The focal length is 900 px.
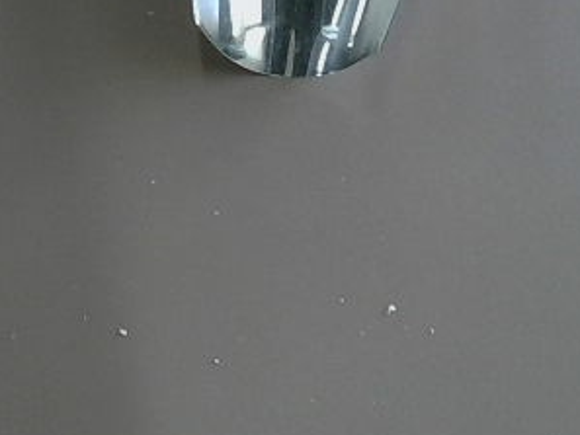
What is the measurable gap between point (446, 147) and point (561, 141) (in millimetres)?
43

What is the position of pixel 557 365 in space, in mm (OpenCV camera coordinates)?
(101, 56, 352)

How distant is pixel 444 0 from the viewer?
342 mm

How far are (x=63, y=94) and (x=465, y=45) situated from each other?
0.502 ft

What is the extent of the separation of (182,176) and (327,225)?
0.058 metres

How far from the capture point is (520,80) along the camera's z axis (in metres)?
0.346

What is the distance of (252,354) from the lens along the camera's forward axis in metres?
0.345

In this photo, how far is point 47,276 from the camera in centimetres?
33.9

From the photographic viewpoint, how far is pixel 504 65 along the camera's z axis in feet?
1.132

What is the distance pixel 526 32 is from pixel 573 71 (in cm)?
2.3

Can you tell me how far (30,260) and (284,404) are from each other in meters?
0.111

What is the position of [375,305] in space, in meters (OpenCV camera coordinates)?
(0.032, 0.033, 0.347)

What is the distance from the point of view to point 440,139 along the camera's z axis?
345 mm

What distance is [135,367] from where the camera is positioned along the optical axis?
34.3cm

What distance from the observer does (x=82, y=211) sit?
13.34 inches

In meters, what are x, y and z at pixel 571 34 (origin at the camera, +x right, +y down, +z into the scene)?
(0.106, -0.069, 0.346)

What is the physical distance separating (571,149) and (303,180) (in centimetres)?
10.2

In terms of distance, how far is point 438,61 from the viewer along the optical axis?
34.3cm
